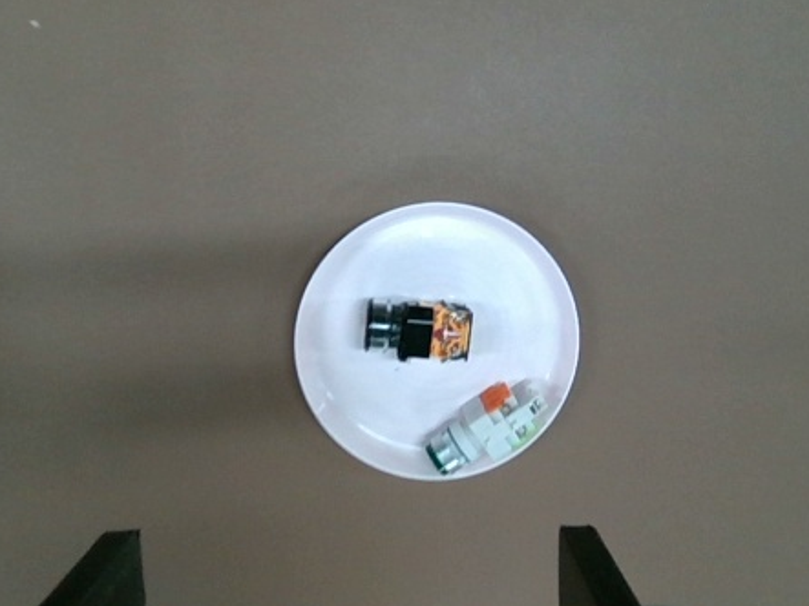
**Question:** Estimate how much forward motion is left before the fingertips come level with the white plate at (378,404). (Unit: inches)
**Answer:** 12.2

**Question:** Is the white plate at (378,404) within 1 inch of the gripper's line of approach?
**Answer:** nope

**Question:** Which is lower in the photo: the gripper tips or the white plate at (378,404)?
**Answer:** the gripper tips

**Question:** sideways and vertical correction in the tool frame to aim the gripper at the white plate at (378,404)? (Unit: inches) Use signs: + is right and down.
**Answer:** 0.1, 2.3

